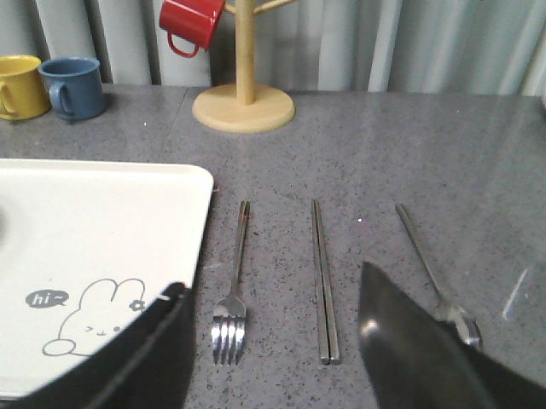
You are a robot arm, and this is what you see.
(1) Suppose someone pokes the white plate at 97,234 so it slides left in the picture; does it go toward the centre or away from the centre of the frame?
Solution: away from the centre
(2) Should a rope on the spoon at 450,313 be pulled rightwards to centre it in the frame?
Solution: no
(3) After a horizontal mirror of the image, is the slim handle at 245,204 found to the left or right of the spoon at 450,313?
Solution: right
